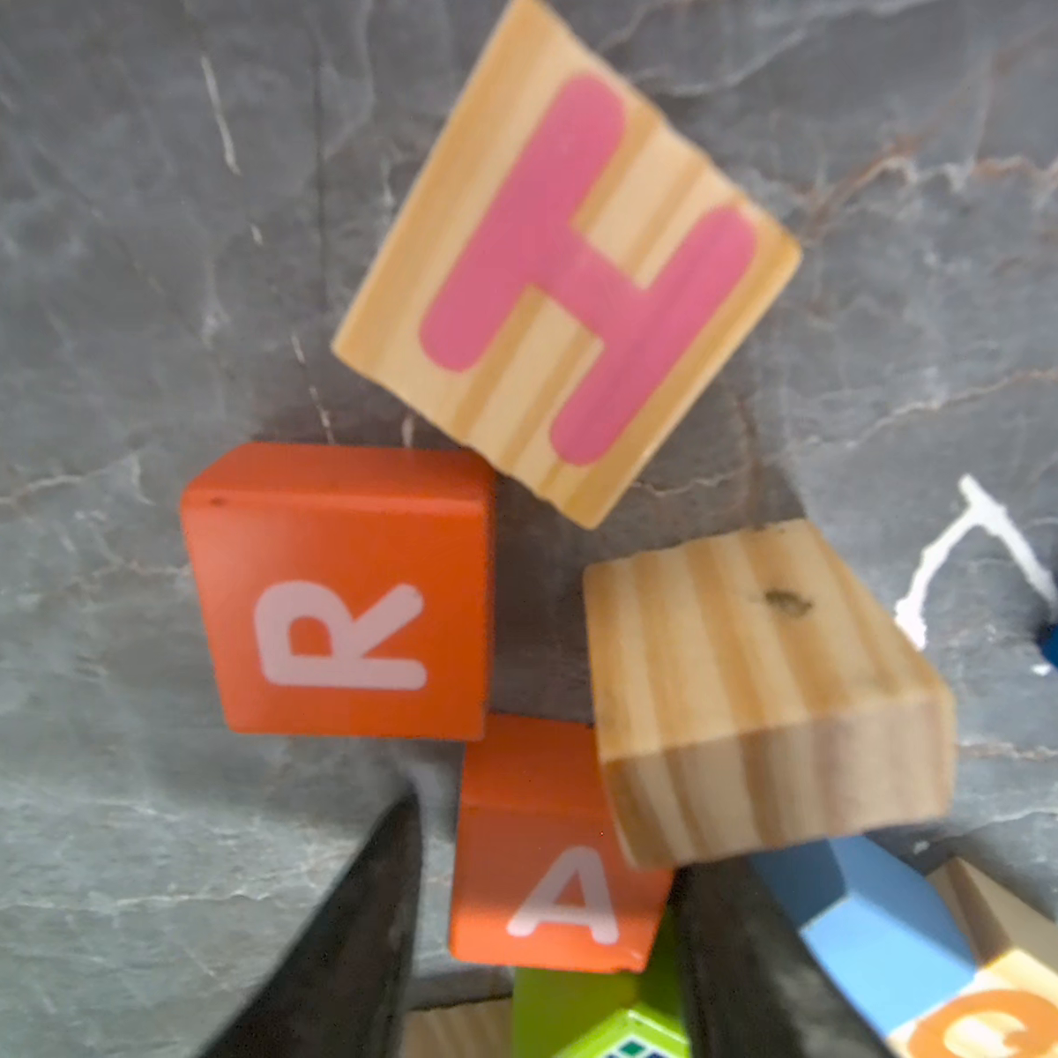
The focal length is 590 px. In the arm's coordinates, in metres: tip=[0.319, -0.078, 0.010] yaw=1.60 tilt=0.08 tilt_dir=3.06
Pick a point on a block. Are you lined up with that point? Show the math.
Block: at (562, 908)
Where the gripper would land: (546, 839)
Offset right in the picture ~ 0.002 m
Offset up in the picture ~ 0.004 m
Picture right, in the arm's axes = (cos(yaw), sin(yaw)) = (cos(1.60), sin(1.60)) = (-0.029, 1.000)
Picture up, in the arm's axes = (-sin(yaw), cos(yaw)) = (-1.000, -0.029)
Move = offset right * picture right + offset up * picture up = 0.002 * (-0.029, 1.000) + 0.004 * (-1.000, -0.029) = (-0.004, 0.002) m
New position = tip + move = (0.319, -0.078) + (-0.004, 0.002) = (0.315, -0.076) m
Distance to move = sqrt((-0.004)**2 + 0.002**2) = 0.004 m
Lined up (within 0.02 m)? 0.004 < 0.02, so yes
